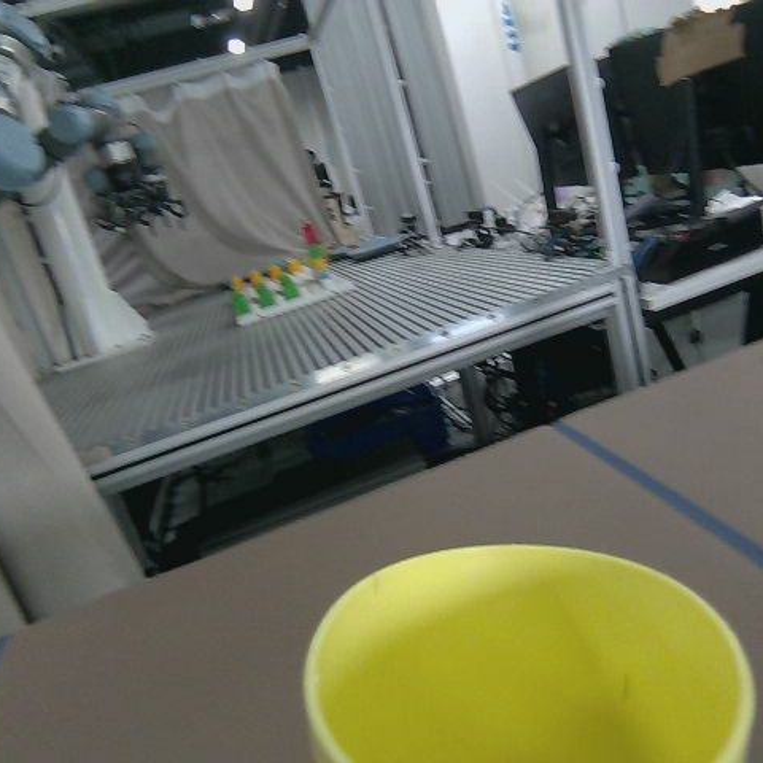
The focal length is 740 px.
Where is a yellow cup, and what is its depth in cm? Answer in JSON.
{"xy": [528, 668], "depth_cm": 16.0}
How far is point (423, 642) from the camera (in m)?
0.159
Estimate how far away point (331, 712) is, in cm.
14.1
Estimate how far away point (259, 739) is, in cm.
35.8
